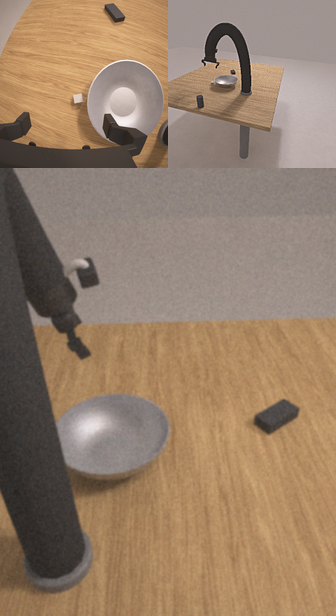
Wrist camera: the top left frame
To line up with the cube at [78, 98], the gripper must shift right.
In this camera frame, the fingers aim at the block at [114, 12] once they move up.
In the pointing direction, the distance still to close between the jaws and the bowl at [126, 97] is 5.8 in.
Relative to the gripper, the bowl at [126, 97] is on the right.
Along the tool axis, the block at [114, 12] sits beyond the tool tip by 8.8 in.
